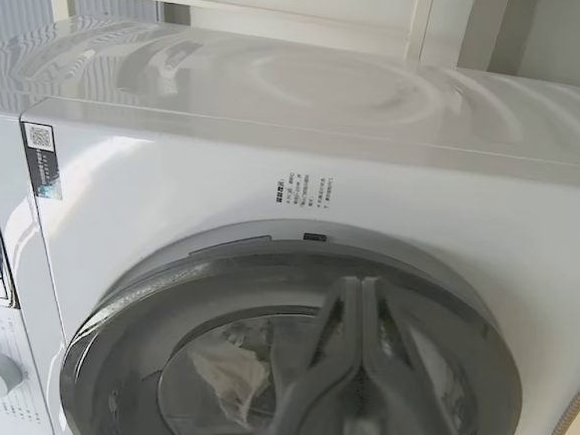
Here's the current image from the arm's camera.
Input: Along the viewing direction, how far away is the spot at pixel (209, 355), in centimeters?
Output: That's 49.2 cm.
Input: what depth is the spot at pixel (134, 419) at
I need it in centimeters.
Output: It's about 52.7 cm away.
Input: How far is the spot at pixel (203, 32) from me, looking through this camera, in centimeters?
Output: 67.8 cm.
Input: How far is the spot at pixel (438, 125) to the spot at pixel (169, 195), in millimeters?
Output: 260 mm
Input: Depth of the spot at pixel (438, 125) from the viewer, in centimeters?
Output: It's about 46.8 cm away.
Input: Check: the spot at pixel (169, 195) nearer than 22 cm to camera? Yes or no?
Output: no
